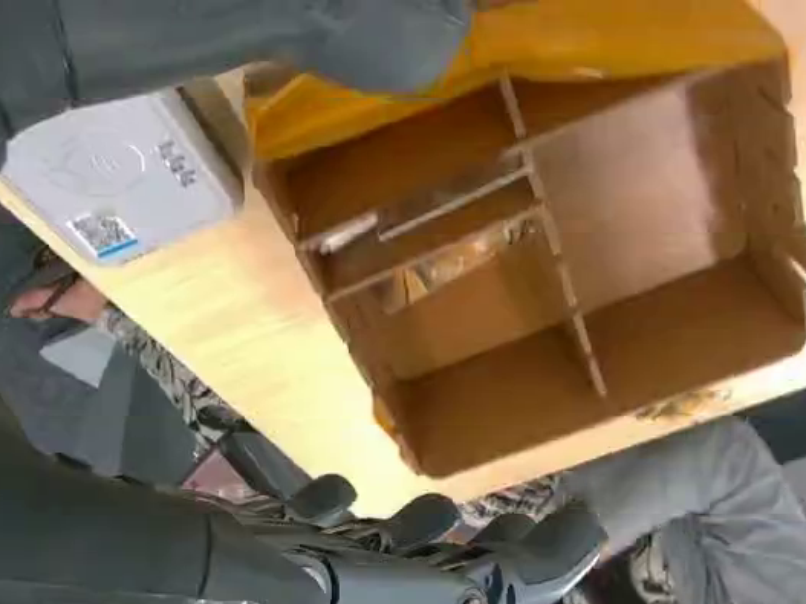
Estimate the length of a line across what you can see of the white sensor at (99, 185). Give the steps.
True size: about 8.3 cm
Opposite edges: (38, 214), (205, 137)
Size in the image = sqrt((205 - 38)^2 + (214 - 137)^2) = 184 px
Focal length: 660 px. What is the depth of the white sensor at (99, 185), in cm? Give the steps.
Depth = focal length * true size / size in the image = 660 * 8.3 / 184 = 29.8 cm
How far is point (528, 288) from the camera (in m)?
0.336
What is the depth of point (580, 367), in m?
0.330
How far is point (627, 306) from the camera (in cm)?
33.9
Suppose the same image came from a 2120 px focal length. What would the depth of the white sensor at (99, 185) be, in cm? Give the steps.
Depth = focal length * true size / size in the image = 2120 * 8.3 / 184 = 95.6 cm
